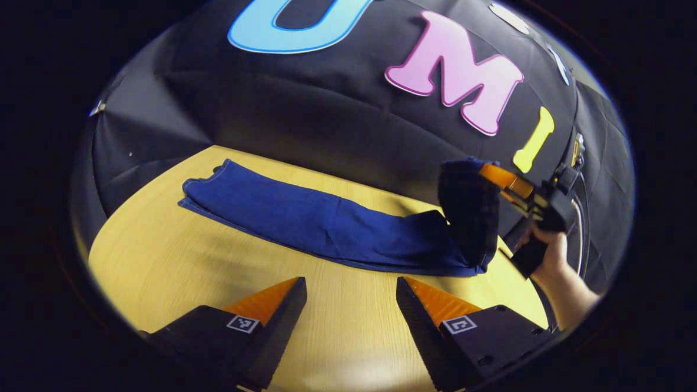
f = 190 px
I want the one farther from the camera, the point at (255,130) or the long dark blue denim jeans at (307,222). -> the point at (255,130)
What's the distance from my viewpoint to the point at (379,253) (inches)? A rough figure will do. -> 12 in
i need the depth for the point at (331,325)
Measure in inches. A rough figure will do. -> 7 in
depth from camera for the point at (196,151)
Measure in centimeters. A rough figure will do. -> 41 cm
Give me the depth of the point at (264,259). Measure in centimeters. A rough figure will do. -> 23 cm
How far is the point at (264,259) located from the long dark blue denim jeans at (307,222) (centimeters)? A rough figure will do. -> 12 cm
